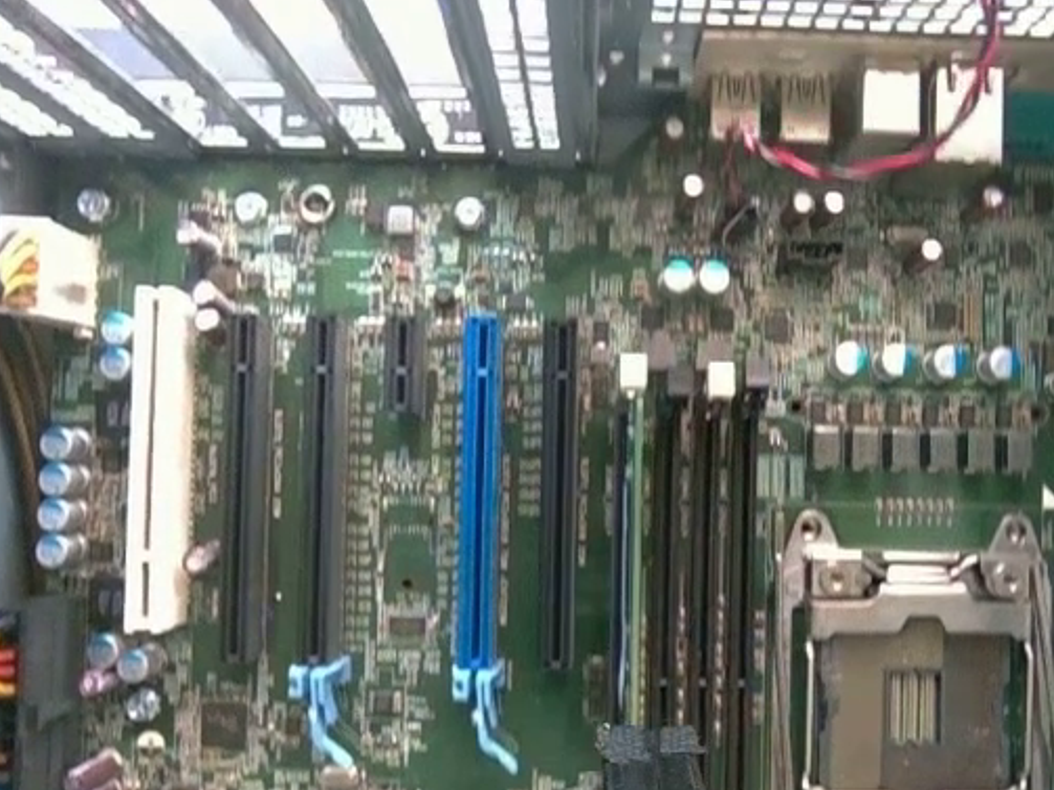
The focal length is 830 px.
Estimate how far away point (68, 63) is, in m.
0.168
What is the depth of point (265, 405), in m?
0.216
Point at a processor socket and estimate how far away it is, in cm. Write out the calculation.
Position in the image: (920, 700)
Edge pixels: (777, 691), (1035, 696)
Apparent size = √((1035 − 777)² + (696 − 691)²) = 258 px
Real size ≈ 7.1 cm
Depth = focal length × real size / apparent size = 830 × 7.1 / 258 = 22.8 cm
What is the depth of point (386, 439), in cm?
22.0
